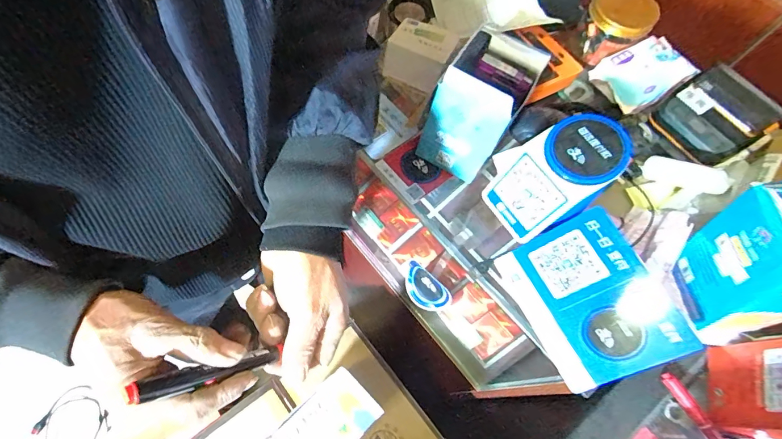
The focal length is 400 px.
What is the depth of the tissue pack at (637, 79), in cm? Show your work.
Endpoints: (608, 97), (676, 50)
Real size ~ 11.3 cm
Size in pixels = sqrt((676 - 608)**2 + (97 - 50)**2) = 83 px
Distance from the camera = focal length * real size / size in pixels = 400 * 11.3 / 83 = 54.5 cm
